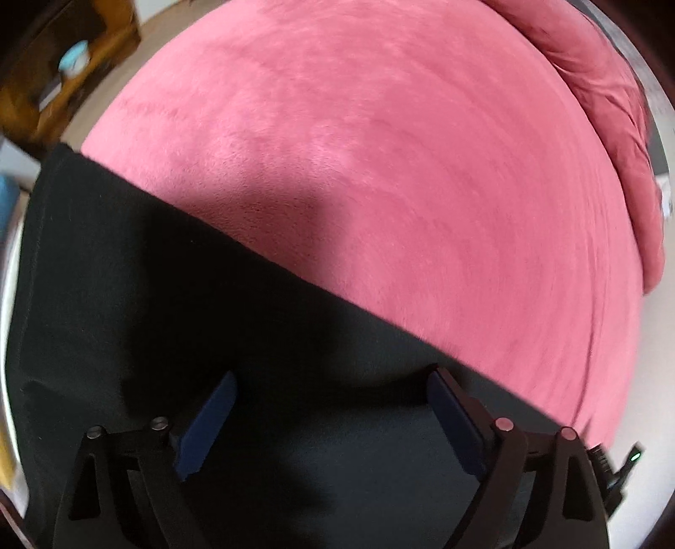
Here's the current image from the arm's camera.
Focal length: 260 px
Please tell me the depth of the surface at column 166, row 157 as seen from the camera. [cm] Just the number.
8.6
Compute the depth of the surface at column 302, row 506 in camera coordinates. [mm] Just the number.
100
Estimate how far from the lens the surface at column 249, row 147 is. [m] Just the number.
0.095
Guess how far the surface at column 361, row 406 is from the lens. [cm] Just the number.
10.7
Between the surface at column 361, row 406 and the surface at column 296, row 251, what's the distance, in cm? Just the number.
7.2
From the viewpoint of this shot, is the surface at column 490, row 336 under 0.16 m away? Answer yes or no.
Yes
